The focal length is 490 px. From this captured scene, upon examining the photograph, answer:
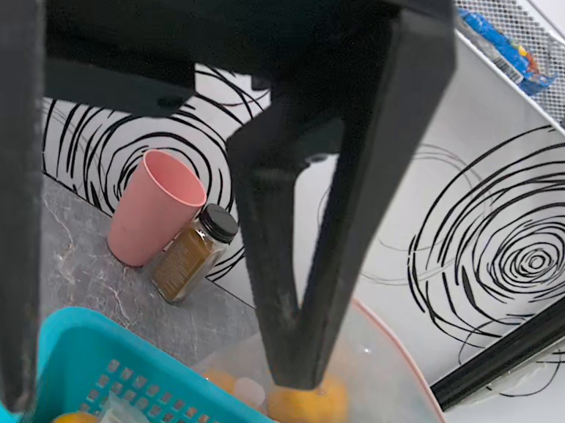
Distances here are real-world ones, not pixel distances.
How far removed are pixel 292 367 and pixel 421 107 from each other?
6.2 cm

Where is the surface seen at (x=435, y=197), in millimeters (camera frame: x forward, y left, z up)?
(684, -182, 10)

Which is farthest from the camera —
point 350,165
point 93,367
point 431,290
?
point 431,290

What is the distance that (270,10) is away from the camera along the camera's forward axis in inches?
4.28

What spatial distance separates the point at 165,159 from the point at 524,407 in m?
0.61

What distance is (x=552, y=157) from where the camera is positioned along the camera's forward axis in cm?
67.4

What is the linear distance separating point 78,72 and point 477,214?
647 mm

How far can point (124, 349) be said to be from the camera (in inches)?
11.74

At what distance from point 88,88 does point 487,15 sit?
17.76 inches

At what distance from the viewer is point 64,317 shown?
0.28 metres

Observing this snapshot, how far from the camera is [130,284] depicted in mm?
508

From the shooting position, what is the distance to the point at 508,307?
77.1cm

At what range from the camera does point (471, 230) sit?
709mm

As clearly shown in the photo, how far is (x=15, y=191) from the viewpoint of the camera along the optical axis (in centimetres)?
7.1

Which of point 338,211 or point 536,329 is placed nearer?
point 338,211

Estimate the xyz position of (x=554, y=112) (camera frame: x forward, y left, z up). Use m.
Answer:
(0.541, -0.240, 0.078)

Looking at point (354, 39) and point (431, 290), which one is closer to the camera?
point (354, 39)

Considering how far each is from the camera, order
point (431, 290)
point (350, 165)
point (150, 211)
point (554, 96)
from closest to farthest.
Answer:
point (350, 165), point (150, 211), point (554, 96), point (431, 290)

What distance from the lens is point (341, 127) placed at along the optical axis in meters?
0.13

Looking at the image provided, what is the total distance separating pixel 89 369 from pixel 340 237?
244 millimetres

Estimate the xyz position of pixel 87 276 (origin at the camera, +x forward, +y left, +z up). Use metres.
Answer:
(0.468, 0.198, -0.060)

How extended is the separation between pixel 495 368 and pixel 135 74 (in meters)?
0.78

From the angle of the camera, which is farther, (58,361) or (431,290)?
(431,290)
